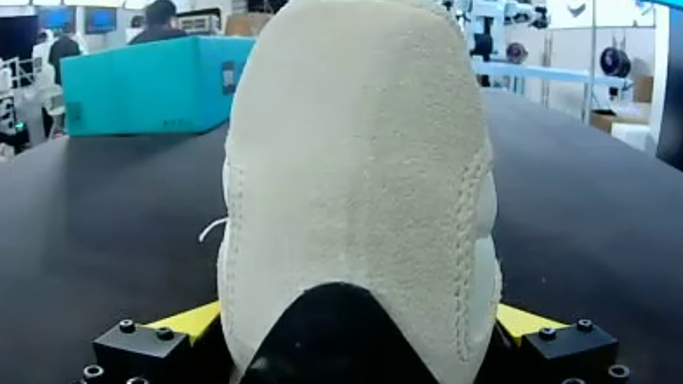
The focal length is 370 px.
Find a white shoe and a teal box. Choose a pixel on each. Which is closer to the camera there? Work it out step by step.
White shoe: pixel (358, 155), depth: about 6.8 cm
Teal box: pixel (165, 86), depth: about 47.3 cm
Compare the depths: 6.8 < 47.3
Answer: white shoe
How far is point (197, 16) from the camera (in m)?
4.860
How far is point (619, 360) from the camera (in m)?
0.112
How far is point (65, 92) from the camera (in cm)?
48.0
